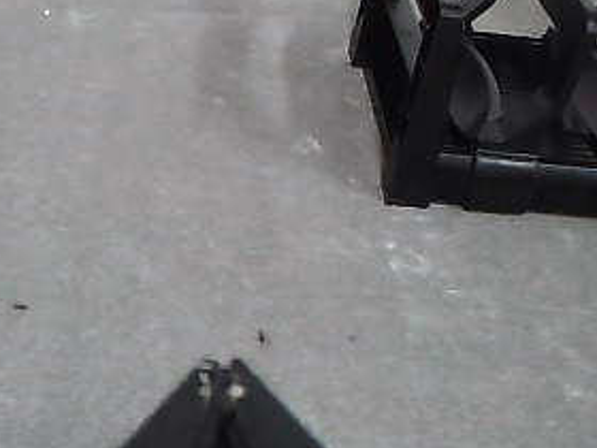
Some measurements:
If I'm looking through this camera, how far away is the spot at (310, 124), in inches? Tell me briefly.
About 15.3 inches.

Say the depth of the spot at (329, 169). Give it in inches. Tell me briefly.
14.4 inches, roughly.

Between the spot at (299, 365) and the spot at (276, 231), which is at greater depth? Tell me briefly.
The spot at (276, 231) is further.

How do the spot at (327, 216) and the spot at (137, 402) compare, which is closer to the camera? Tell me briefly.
It looks like the spot at (137, 402) is nearer.

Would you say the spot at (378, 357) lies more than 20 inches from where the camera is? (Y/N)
N

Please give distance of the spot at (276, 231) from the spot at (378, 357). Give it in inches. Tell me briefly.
~2.4 inches

